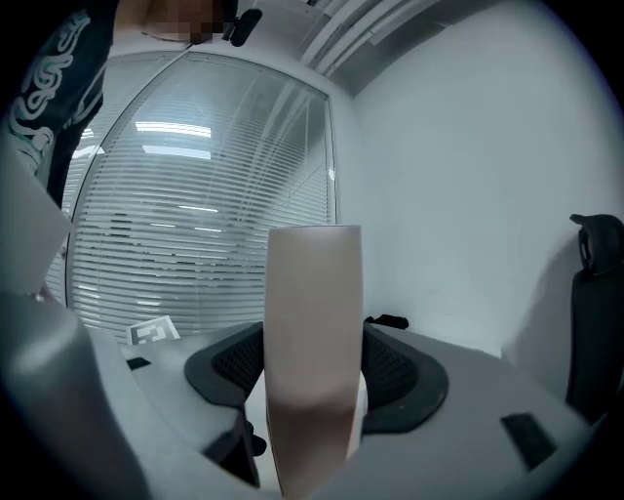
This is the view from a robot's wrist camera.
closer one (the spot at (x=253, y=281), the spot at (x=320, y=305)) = spot at (x=320, y=305)
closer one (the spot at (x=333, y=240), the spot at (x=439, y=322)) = spot at (x=333, y=240)
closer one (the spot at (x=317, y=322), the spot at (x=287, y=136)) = spot at (x=317, y=322)
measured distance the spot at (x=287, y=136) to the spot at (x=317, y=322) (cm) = 85.8
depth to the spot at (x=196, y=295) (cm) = 38.4
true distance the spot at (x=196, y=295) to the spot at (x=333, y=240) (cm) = 50.6
